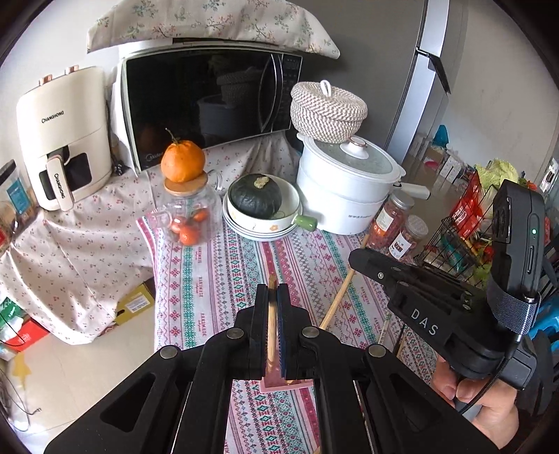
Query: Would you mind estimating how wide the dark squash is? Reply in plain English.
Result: Best guess: 10.7 cm.
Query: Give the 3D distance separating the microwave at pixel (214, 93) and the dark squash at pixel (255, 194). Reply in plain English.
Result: The distance is about 25.5 cm.
